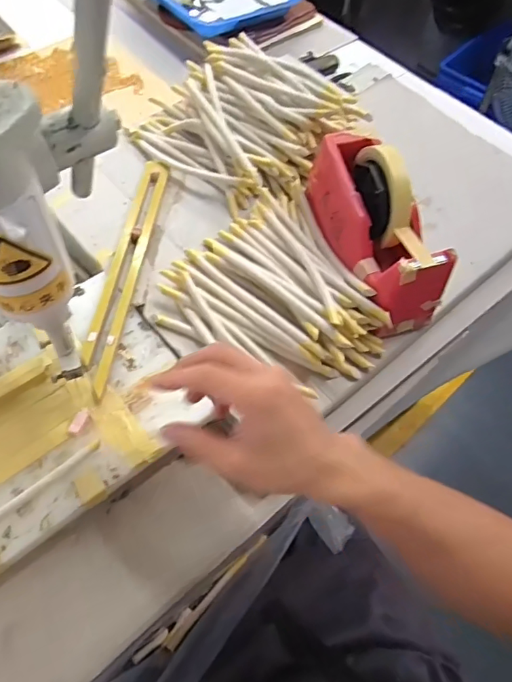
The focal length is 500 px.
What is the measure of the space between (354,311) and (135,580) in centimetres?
31.8

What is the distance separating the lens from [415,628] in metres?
0.586

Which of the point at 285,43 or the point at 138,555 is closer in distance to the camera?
the point at 138,555

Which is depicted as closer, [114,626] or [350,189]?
[114,626]

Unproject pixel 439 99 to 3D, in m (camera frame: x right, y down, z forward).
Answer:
(0.294, -0.388, 0.805)

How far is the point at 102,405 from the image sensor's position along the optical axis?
1.467 ft

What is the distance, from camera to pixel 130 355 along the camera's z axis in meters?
0.475

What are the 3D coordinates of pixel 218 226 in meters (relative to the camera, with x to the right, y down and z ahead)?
(-0.043, -0.132, 0.568)

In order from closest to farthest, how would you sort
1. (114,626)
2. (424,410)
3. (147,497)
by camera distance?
1. (114,626)
2. (147,497)
3. (424,410)

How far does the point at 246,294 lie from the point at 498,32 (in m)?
1.420

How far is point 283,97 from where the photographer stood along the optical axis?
23.27 inches

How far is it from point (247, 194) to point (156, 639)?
52.8 cm

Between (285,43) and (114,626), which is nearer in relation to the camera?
(114,626)

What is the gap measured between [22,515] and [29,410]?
9.1cm

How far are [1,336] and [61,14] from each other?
2.290ft

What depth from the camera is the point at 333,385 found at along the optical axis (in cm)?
47.8

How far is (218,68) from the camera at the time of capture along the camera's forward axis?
622 mm

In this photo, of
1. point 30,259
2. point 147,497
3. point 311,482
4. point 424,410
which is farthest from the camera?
point 424,410

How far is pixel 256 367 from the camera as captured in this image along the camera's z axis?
0.338 meters

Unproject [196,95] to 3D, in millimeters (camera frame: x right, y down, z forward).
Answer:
(-73, -297, 594)

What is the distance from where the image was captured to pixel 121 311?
0.493 m

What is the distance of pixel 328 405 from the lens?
18.19 inches

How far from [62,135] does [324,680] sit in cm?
53.1
